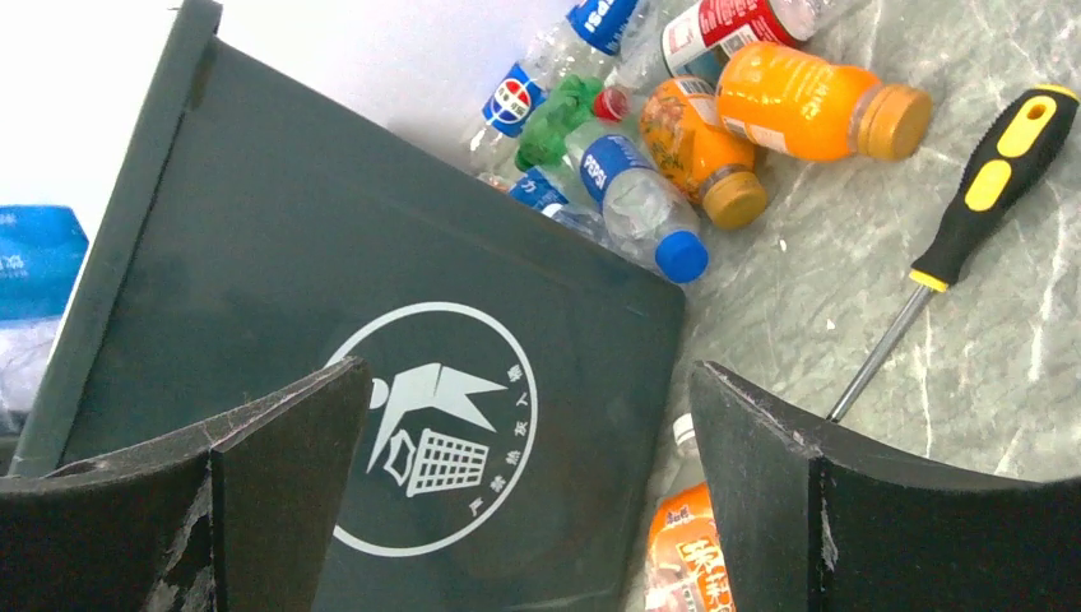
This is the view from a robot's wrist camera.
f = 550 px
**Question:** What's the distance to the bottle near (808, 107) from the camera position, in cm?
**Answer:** 31.7 centimetres

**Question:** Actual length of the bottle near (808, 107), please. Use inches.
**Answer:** 4.8 inches

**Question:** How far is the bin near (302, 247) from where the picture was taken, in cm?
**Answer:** 23.9 centimetres

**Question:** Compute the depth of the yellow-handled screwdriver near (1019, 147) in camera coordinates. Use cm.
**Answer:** 25.1 centimetres

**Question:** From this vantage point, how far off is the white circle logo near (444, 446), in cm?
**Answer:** 28.6 centimetres

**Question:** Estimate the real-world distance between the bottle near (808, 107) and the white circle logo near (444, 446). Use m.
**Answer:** 0.279 metres

